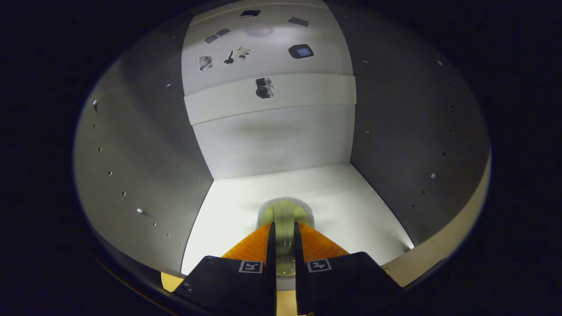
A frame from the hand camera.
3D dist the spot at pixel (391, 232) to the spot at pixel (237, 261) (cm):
22
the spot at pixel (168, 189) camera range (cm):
16
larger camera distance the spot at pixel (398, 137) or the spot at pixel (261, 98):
spot at pixel (261, 98)
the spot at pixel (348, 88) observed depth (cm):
23
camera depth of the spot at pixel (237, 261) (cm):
6
